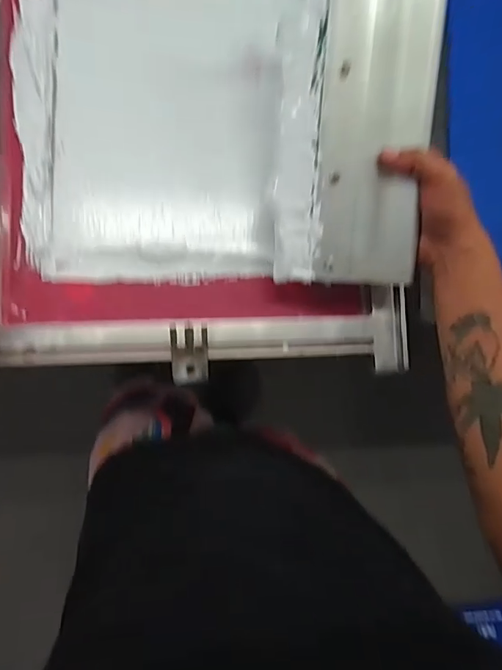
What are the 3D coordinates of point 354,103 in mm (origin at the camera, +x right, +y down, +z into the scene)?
(96, -215, 429)

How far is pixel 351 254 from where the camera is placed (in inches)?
18.19

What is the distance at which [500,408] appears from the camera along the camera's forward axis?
375mm

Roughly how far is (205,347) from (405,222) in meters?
0.24

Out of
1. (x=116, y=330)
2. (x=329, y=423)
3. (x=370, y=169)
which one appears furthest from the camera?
(x=329, y=423)

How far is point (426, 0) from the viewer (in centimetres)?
40.1

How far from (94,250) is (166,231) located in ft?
0.27

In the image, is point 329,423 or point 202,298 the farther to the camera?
point 329,423

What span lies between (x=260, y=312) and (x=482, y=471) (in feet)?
0.89

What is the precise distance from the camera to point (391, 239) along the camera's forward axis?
0.46m

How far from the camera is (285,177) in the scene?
463 mm

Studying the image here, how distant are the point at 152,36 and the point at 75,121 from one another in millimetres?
136

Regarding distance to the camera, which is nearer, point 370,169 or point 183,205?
point 370,169

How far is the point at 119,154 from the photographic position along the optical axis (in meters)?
0.52

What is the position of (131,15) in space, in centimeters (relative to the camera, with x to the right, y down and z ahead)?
(-13.8, -36.9, 52.6)

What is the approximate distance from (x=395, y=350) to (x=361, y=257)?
0.402ft

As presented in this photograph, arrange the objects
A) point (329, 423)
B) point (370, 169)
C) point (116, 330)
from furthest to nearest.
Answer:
point (329, 423), point (116, 330), point (370, 169)

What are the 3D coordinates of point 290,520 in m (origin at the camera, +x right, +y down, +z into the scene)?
(0.031, 0.143, 0.364)

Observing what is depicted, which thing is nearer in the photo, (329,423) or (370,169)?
(370,169)

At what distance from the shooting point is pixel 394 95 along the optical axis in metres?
0.42

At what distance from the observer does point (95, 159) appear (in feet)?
1.70

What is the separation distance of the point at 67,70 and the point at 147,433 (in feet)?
1.45

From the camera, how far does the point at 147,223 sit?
1.710 ft
